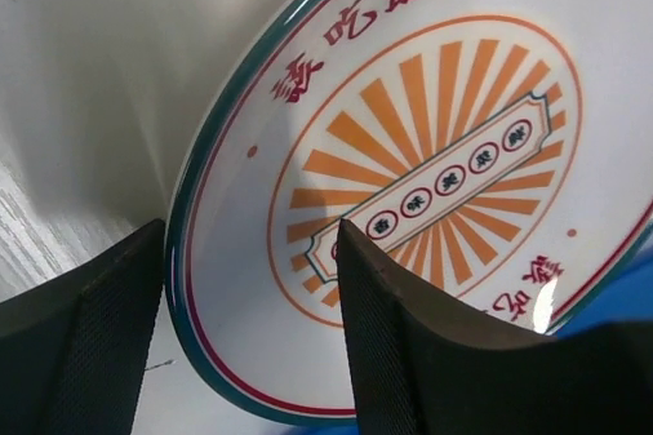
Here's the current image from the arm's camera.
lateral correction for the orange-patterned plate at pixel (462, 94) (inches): right: 3
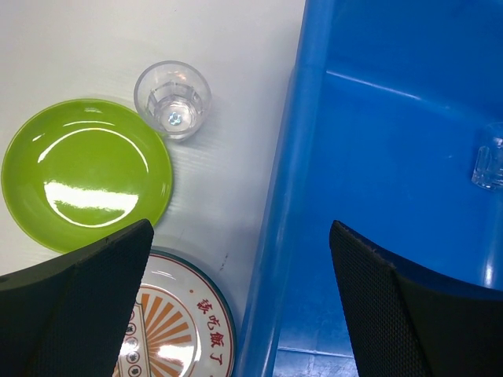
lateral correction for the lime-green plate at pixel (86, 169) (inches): left: 6
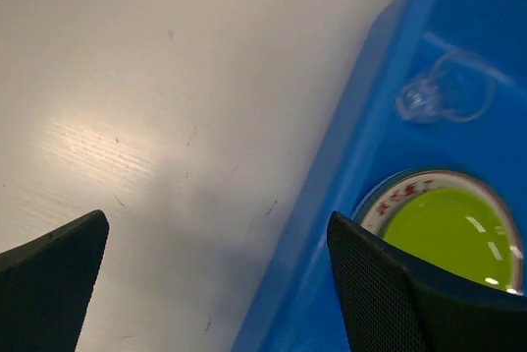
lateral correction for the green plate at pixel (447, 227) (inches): right: 9
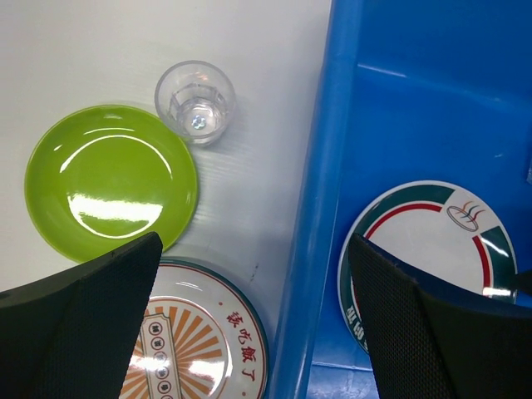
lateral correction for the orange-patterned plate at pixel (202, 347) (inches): left: 2
